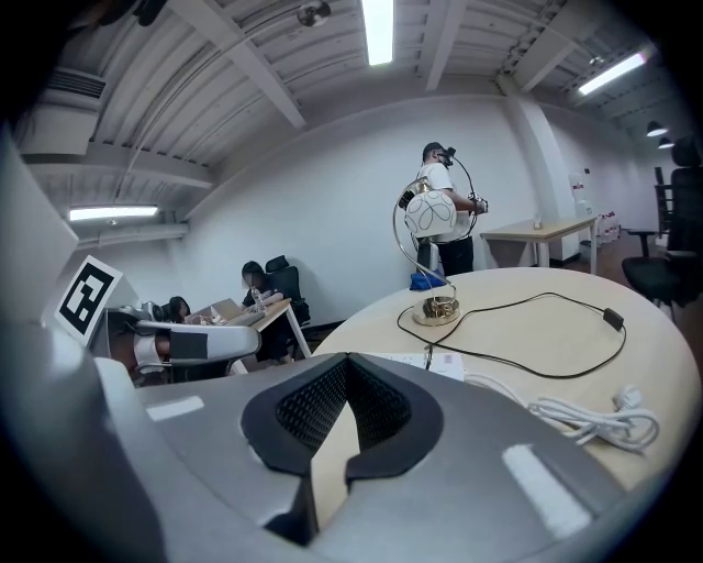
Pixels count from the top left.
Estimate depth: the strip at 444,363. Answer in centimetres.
About 25.5 centimetres.
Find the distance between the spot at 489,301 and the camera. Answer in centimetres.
It's 41.7 centimetres away.
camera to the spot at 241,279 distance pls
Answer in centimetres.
Roughly 207.9 centimetres from the viewpoint.
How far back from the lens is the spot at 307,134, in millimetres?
Maybe 1528 millimetres.
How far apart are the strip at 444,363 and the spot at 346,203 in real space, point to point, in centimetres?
I get 172.2 centimetres.
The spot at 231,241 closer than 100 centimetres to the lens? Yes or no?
No
